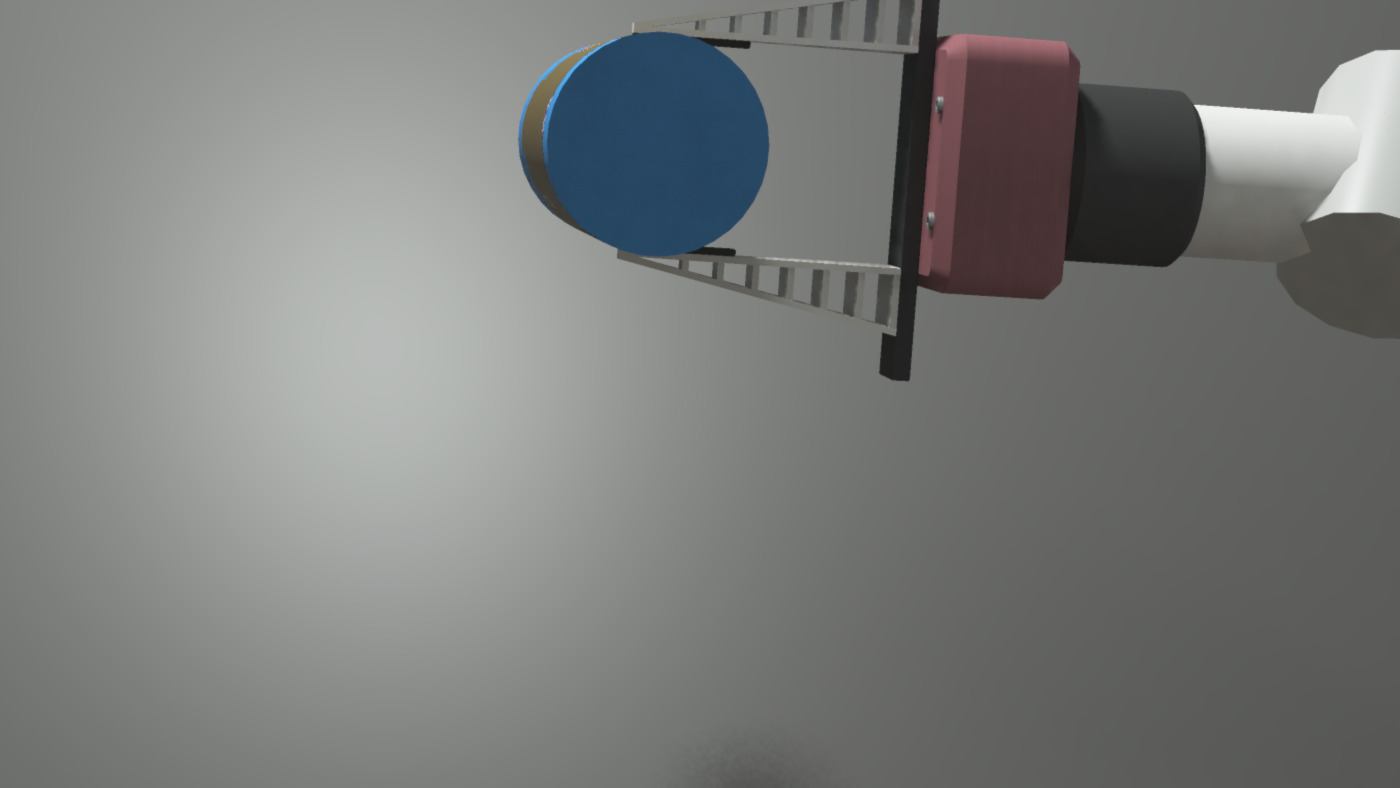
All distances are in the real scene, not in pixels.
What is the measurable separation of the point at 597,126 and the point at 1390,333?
27.5cm

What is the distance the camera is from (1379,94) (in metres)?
0.776

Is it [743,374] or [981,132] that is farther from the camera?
[743,374]

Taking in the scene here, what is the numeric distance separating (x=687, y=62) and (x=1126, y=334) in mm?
391

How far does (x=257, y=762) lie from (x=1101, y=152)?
1.241 feet

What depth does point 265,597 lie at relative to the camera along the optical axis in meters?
0.943

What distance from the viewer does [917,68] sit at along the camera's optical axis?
2.475 feet

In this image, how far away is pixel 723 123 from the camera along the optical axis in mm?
675

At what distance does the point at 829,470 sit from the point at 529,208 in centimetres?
17.2

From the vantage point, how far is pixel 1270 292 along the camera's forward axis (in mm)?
1029

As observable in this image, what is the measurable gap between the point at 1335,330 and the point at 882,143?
0.659ft

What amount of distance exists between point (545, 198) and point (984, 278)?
131mm

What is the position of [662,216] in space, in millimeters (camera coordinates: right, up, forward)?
(-10, 47, 676)

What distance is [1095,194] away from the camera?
2.454 feet

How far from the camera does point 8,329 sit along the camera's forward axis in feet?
3.291

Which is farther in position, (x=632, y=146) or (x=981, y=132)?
(x=981, y=132)

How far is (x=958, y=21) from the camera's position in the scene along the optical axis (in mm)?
1102

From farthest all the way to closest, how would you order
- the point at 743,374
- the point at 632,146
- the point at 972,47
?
the point at 743,374 → the point at 972,47 → the point at 632,146

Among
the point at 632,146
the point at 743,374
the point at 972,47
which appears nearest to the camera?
the point at 632,146

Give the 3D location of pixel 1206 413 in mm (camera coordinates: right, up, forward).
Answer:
(199, -8, 997)

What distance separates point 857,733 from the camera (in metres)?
0.920

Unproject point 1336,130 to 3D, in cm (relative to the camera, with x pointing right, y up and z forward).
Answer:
(19.2, 8.0, 76.8)

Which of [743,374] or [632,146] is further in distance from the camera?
[743,374]
